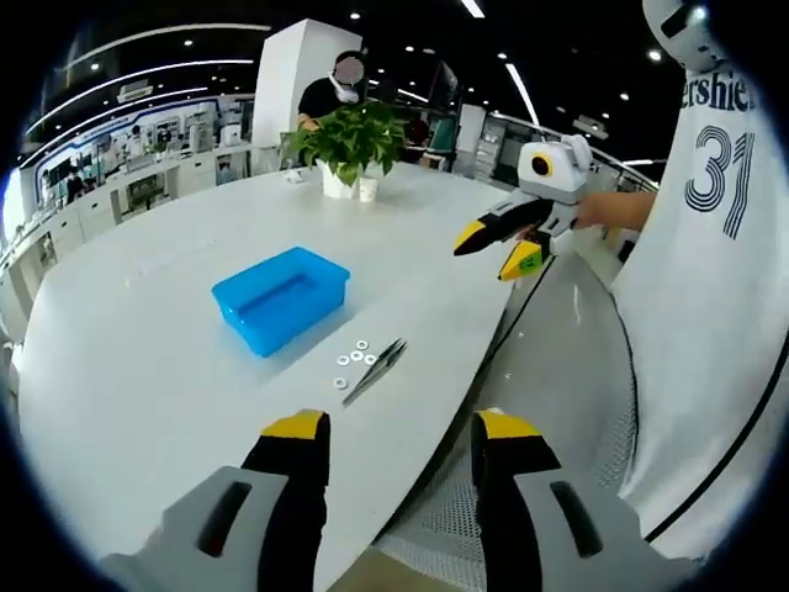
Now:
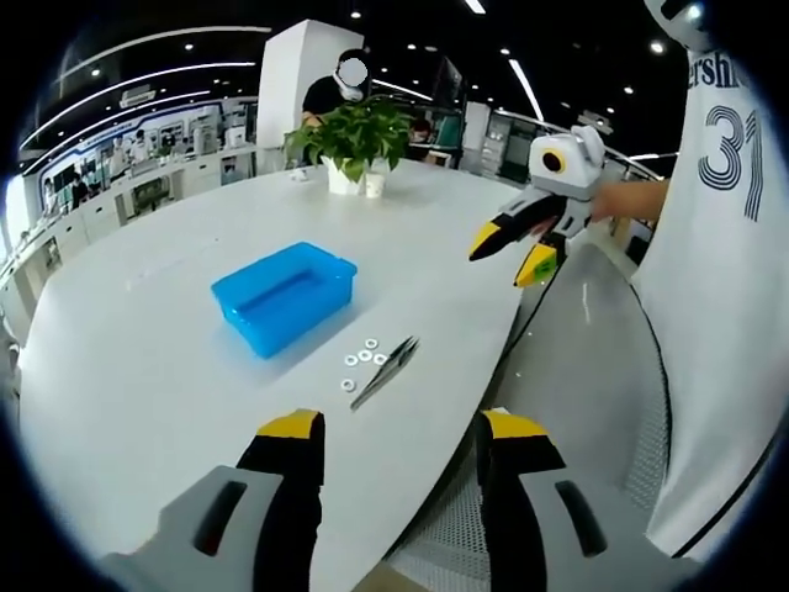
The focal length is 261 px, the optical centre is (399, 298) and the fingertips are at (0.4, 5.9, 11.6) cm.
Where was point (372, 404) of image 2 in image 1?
[362, 401]
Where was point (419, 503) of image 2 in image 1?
[405, 493]
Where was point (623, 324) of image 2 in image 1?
[600, 330]
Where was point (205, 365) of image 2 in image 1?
[206, 364]
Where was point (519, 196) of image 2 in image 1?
[507, 199]
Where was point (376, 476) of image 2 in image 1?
[366, 467]
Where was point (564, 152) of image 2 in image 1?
[552, 157]
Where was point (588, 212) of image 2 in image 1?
[574, 215]
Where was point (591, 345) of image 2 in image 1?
[570, 349]
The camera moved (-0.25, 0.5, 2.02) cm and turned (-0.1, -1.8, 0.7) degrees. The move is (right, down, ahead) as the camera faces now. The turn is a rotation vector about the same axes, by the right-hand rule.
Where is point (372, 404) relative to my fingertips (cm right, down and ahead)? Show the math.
Match in image 1: (362, 401)
Lens distortion: small
Corrected for the turn = (362, 401) rotated by (0.1, 1.8, -0.7) degrees = (372, 400)
Shift in y = 400 - 404 = -4 px, too small to triangulate
Depth ≈ 23.9 cm
Right of the camera ≈ -2.6 cm
Down from the camera ≈ 10.4 cm
Offset = (right, down, depth) - fingertips = (-2.6, 10.4, 23.9) - (0.4, 5.9, 11.6) = (-3.0, 4.5, 12.3) cm
Between the fingers? no
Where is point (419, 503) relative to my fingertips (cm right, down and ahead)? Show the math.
Match in image 1: (405, 493)
Lens distortion: too large to triangulate
Depth ≈ 16.3 cm
Right of the camera ≈ 1.7 cm
Down from the camera ≈ 16.7 cm
Offset = (right, down, depth) - fingertips = (1.7, 16.7, 16.3) - (0.4, 5.9, 11.6) = (1.3, 10.8, 4.7) cm
Between the fingers? no
